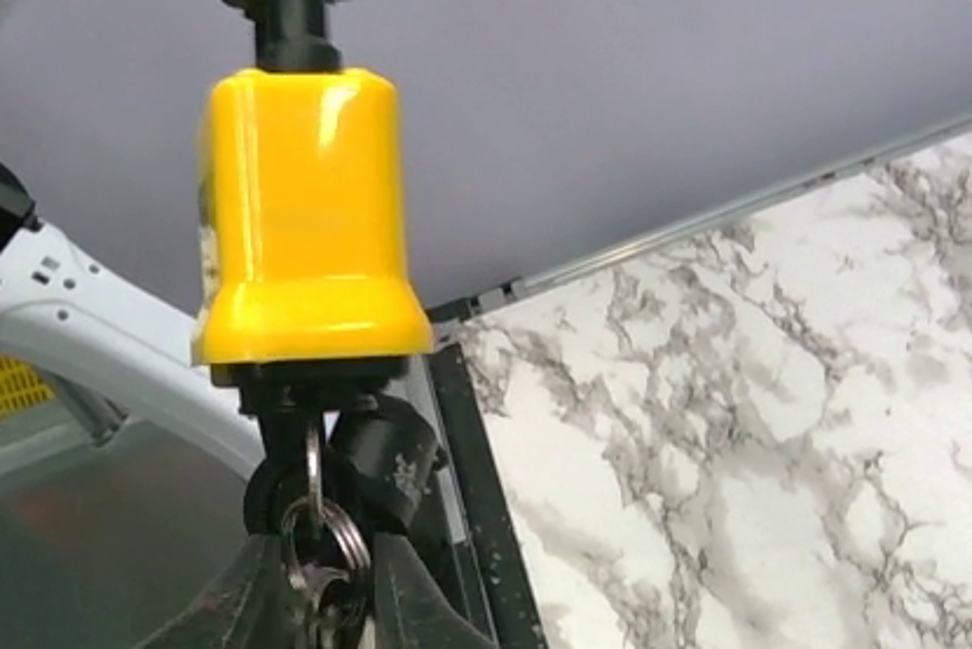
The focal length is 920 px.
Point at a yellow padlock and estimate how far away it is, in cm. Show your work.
Pixel: (300, 183)
Opposite edges: (311, 73), (311, 359)
Size in the image = 359 - 73 = 286 px
Actual size ≈ 3.3 cm
Depth = focal length · actual size / size in the image = 920 · 3.3 / 286 = 10.6 cm
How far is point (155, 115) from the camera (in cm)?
65.8
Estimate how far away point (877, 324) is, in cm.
59.8
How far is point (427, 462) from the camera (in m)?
0.532
